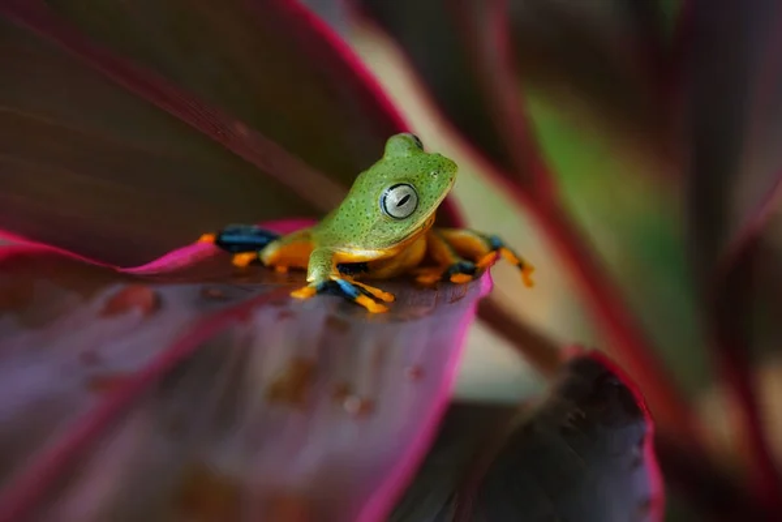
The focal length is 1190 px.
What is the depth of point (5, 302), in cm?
16.6
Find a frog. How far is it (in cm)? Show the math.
Pixel: (378, 234)
Edge pixels: (198, 242), (503, 242)
Size in the image = 503 - 198 = 305 px
Physical size ~ 5.2 cm
Depth = focal length * physical size / size in the image = 1190 * 5.2 / 305 = 20.3 cm
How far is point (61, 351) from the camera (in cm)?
16.1
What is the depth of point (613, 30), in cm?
26.2
